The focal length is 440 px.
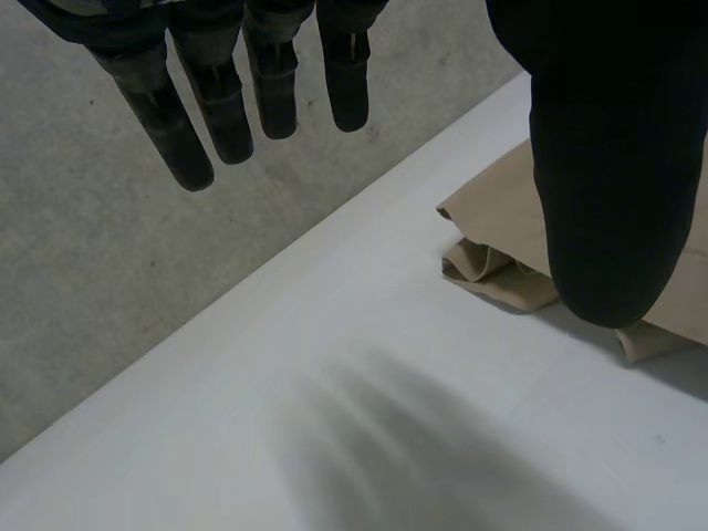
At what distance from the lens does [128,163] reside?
59.5 cm

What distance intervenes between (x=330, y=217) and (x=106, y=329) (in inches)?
14.62

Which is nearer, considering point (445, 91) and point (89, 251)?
point (89, 251)

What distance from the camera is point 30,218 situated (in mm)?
555

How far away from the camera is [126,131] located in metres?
0.587

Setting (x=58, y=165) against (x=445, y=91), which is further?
(x=445, y=91)

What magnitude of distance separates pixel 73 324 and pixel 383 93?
60.1 centimetres

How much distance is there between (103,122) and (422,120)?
0.512 meters

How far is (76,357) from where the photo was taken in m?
0.606

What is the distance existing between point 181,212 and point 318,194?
21.6 cm

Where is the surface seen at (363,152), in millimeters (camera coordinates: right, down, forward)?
(14, -202, 751)

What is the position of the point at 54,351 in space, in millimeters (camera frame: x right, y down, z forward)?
(-413, 113, 592)

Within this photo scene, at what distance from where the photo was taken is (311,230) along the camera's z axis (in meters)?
0.706

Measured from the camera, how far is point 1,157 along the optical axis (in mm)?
532

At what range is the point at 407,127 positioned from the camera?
78.2 centimetres

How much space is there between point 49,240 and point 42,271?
0.042m

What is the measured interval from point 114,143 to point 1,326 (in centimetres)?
28.2

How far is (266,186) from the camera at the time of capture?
0.686 m

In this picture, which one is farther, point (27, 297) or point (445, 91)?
point (445, 91)

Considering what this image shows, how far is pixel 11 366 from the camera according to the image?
1.881 feet

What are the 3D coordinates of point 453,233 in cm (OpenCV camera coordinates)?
(11.4, -4.1, 50.5)
